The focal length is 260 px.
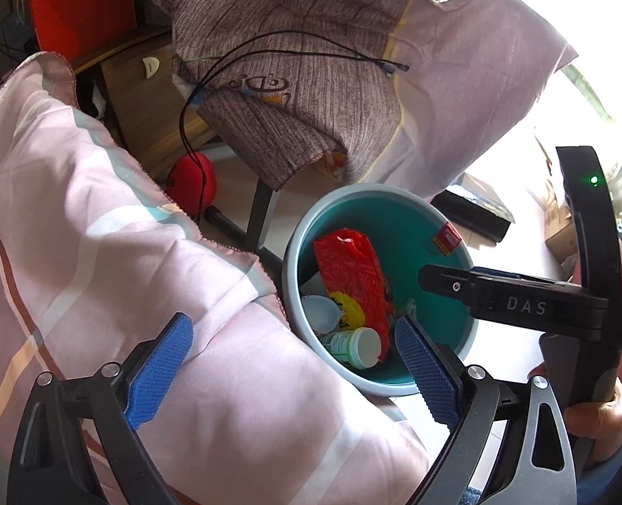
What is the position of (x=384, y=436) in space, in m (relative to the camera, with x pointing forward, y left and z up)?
(0.134, -0.049, -0.117)

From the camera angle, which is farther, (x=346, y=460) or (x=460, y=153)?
(x=460, y=153)

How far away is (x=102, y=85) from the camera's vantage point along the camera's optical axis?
0.947 ft

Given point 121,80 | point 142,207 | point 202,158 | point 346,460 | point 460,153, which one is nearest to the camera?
point 346,460

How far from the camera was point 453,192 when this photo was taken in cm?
86.8

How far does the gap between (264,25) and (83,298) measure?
488mm

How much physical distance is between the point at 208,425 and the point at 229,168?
31.17 inches

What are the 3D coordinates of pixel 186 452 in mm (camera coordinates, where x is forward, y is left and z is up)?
(95, 61, -105)

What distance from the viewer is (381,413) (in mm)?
159

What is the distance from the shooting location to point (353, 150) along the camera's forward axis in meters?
0.30

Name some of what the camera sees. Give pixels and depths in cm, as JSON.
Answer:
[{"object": "pink striped quilt", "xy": [85, 233], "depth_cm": 11.2}]

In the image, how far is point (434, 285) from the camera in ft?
0.53

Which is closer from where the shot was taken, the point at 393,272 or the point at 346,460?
the point at 346,460

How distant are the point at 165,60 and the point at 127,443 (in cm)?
58.3

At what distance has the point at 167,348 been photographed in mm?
85

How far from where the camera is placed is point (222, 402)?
0.11 meters

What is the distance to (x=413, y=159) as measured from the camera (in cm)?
44.2

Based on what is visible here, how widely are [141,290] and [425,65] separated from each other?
1.758 ft
